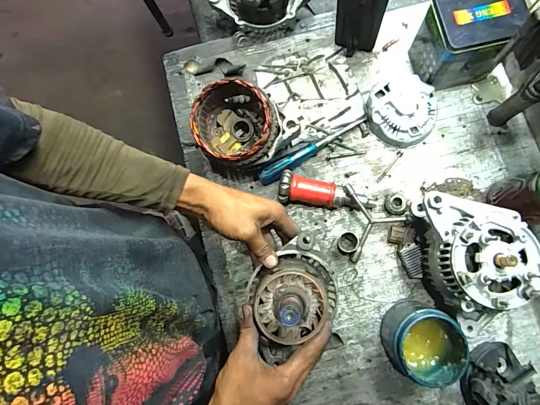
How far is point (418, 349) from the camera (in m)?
0.399
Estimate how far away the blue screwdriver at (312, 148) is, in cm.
52.7
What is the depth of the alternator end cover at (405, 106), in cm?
53.5
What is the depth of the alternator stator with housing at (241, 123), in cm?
47.9
